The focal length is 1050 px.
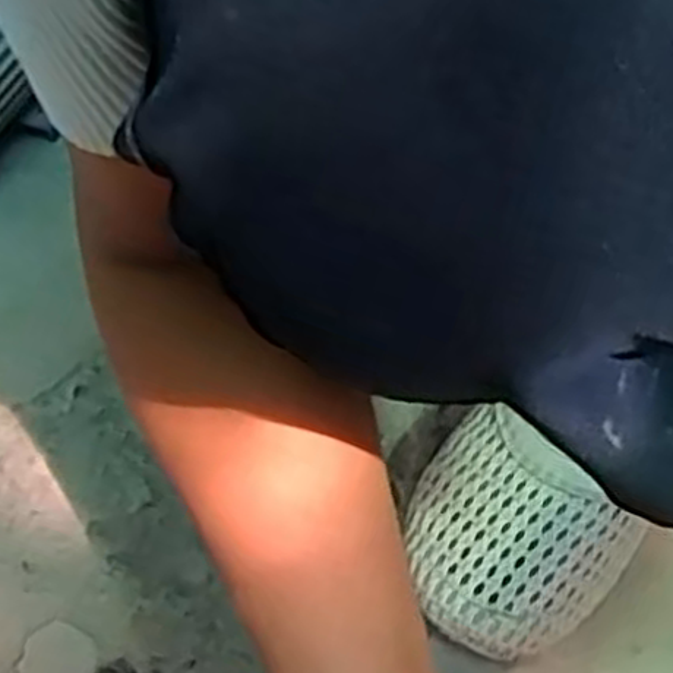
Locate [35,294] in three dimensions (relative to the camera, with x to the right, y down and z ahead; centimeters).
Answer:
(-18.8, -2.5, 66.6)

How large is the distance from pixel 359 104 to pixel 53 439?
472mm

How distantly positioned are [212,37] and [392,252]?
4.3 cm

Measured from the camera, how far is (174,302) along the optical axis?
35.5 cm

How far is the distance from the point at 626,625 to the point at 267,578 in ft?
0.762

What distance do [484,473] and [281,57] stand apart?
0.358 metres

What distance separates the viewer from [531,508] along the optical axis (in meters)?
0.475

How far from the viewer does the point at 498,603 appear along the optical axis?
1.504 feet

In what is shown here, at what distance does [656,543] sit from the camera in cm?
50.1

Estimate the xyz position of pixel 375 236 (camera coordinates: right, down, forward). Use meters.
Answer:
(0.006, -0.016, 0.173)

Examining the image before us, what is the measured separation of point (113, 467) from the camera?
576 mm

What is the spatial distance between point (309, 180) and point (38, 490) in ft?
1.463

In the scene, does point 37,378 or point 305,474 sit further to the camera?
point 37,378

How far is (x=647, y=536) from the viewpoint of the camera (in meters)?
0.499

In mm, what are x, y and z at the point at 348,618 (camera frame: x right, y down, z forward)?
(4, 87, 318)

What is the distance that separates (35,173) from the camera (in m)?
0.736

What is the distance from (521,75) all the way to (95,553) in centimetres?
45.0

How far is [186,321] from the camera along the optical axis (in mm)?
353

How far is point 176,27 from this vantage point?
0.564 ft
